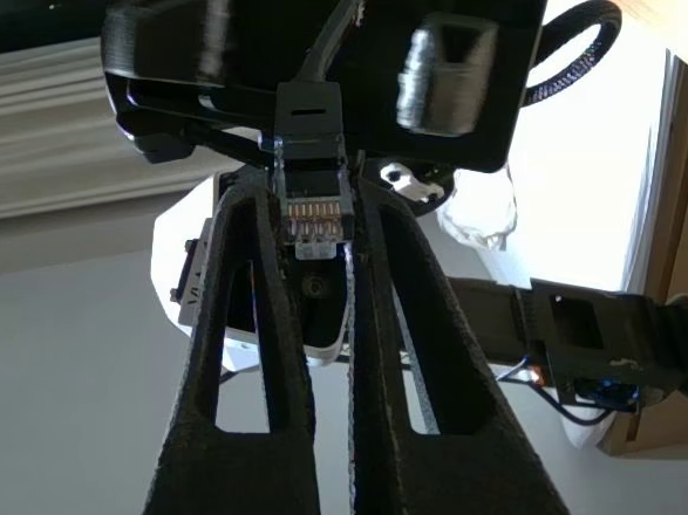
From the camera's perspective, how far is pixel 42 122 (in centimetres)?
286.4

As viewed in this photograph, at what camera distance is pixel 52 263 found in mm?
3093

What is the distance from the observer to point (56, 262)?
122.03 inches

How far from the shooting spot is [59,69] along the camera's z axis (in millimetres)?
2763

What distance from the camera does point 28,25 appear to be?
2.797m

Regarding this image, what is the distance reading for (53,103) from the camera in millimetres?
2815

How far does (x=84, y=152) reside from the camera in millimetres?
2954

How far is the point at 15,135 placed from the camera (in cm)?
288.3
